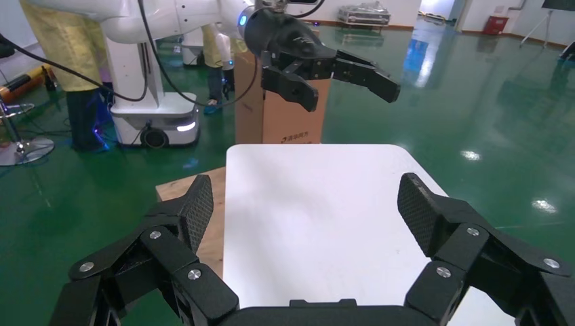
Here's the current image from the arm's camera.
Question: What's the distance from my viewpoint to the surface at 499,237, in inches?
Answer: about 3.8 in

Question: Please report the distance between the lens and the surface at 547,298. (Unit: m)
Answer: about 0.077 m

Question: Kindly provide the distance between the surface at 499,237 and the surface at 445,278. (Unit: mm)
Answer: about 34 mm

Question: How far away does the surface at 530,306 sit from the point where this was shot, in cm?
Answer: about 8.5 cm

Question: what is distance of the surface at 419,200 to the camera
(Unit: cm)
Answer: about 12.7 cm

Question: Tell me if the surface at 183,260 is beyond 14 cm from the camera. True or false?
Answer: false

